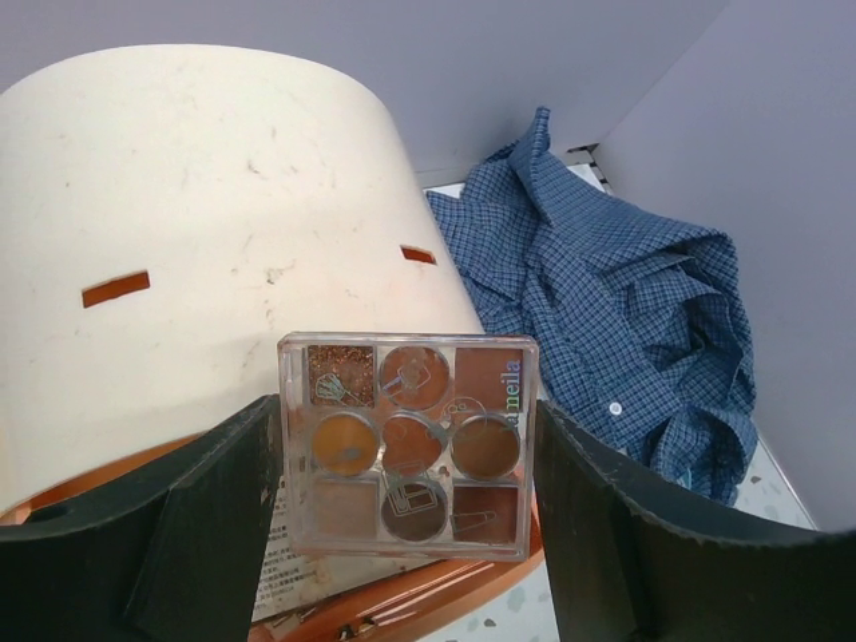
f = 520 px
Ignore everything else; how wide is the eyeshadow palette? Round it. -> 6 centimeters.
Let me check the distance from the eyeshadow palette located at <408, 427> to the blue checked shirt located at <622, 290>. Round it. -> 47 centimeters.
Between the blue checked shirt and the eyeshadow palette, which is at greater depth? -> The blue checked shirt.
